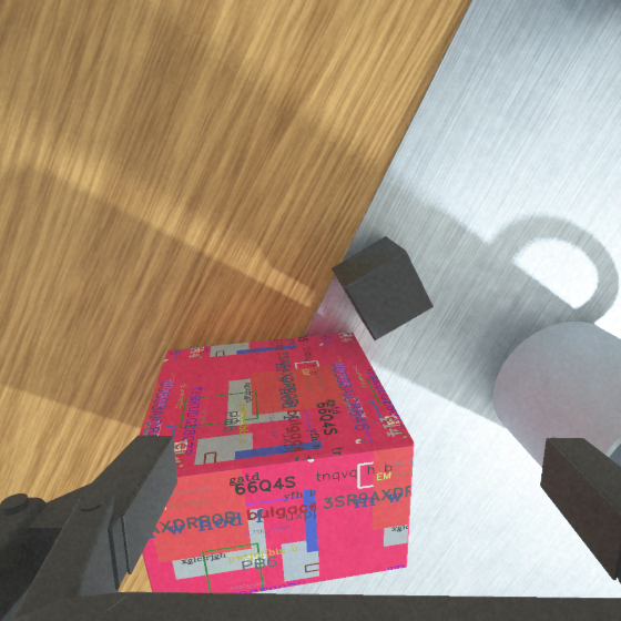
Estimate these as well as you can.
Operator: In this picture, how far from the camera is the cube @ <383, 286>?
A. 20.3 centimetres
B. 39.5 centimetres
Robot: A. 20.3 centimetres
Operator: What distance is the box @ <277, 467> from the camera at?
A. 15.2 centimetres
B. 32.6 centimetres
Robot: A. 15.2 centimetres
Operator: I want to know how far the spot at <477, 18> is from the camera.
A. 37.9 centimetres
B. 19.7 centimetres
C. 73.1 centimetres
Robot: B. 19.7 centimetres
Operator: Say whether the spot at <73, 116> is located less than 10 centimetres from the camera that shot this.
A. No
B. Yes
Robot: A. No
